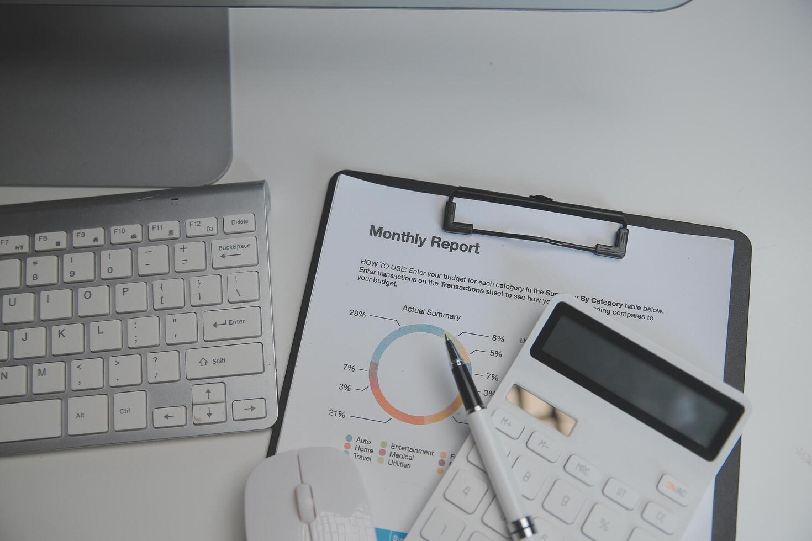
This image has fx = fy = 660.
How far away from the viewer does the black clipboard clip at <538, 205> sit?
I'd estimate 35.2 centimeters.
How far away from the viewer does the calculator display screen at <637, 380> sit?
I'd estimate 31.7 centimeters.
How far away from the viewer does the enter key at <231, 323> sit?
I'd estimate 33.2 centimeters.
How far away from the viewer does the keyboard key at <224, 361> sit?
I'd estimate 32.7 centimeters.
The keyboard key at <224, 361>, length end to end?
Looks like 3.9 centimeters.
